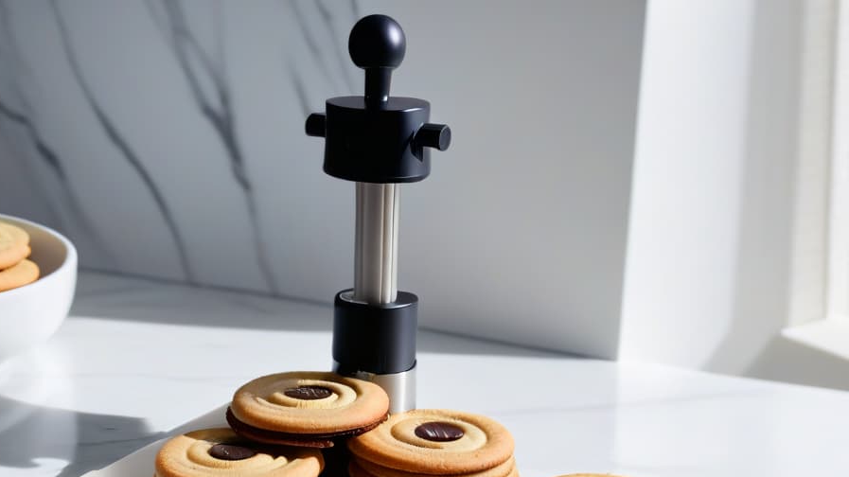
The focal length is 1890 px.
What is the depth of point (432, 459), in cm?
66.0
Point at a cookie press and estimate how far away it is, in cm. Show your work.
Location: (377, 177)
Endpoints: (377, 17), (392, 410)
Span in pixels = sqrt((392 - 377)**2 + (410 - 17)**2) = 393 px
Physical span ~ 14.8 cm
Depth = focal length * physical span / span in pixels = 1890 * 14.8 / 393 = 71.2 cm
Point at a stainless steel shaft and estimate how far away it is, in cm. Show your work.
Location: (376, 242)
Endpoints: (376, 185), (376, 304)
Span in pixels = 304 - 185 = 119 px
Physical span ~ 4.6 cm
Depth = focal length * physical span / span in pixels = 1890 * 4.6 / 119 = 73.1 cm
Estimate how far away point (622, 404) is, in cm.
85.9
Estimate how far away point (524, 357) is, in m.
0.931
